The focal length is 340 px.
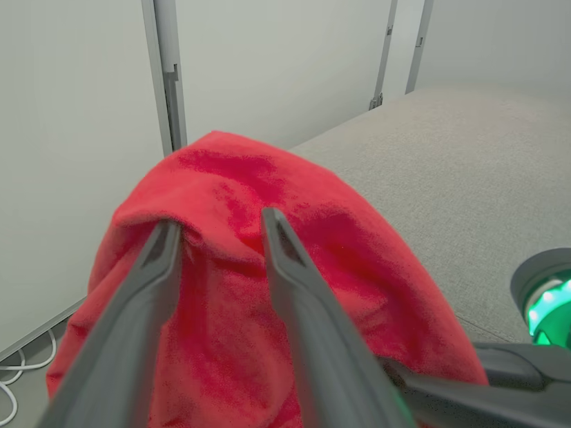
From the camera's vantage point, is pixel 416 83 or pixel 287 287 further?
pixel 416 83

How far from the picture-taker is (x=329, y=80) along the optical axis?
3.720 ft

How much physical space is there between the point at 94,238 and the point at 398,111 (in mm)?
760

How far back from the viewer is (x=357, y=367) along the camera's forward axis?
6.5 centimetres

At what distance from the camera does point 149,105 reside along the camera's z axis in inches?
24.81

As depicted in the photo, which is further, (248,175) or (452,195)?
(452,195)

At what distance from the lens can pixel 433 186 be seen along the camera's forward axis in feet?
1.725

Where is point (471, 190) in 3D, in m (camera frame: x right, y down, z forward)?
(0.262, -0.034, 0.519)

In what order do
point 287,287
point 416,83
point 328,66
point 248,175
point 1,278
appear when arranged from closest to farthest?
1. point 287,287
2. point 248,175
3. point 1,278
4. point 328,66
5. point 416,83

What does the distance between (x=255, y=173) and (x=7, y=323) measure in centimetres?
67.6

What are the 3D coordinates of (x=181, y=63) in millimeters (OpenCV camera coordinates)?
(-213, -311, 655)

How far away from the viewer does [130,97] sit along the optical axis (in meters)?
0.590

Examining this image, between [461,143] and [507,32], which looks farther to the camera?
[507,32]

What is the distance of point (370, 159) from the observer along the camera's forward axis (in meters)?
0.597

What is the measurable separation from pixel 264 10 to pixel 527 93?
2.615 ft

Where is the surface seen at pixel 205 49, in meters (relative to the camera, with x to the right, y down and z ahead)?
(-0.170, -0.356, 0.689)

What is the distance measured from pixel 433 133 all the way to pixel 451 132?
0.120ft

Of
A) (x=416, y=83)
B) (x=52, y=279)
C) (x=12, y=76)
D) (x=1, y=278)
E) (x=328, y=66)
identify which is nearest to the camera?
(x=12, y=76)

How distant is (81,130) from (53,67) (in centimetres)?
11.2

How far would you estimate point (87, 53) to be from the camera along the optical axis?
0.495m

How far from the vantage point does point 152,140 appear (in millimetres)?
670

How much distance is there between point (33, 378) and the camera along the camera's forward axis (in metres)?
0.590

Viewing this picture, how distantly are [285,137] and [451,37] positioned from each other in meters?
0.700
